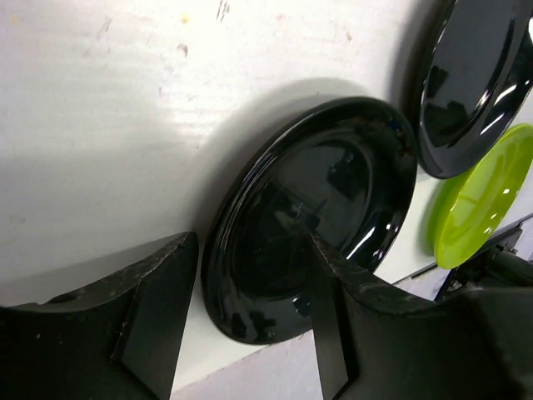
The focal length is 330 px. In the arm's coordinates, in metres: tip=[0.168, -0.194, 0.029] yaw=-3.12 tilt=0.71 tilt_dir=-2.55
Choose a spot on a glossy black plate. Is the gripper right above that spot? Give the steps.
Glossy black plate: pixel (336, 175)
Where the gripper would land: (241, 233)
Offset right in the picture ≈ 0.062 m
Offset up in the picture ≈ 0.013 m
Picture right, in the arm's axes = (cos(yaw), sin(yaw)) = (cos(-3.12), sin(-3.12)) = (-1.000, -0.022)
Picture up, in the arm's axes = (-sin(yaw), cos(yaw)) = (0.022, -1.000)
Move = offset right · picture right + offset up · picture up = 0.062 · (-1.000, -0.022) + 0.013 · (0.022, -1.000) = (-0.062, -0.014) m
New position = tip + move = (0.168, -0.194) + (-0.062, -0.014) = (0.106, -0.208) m
Length of the move = √((-0.062)² + (-0.014)²) = 0.064 m
Lined up (within 0.02 m)? 0.064 ≥ 0.02, so no
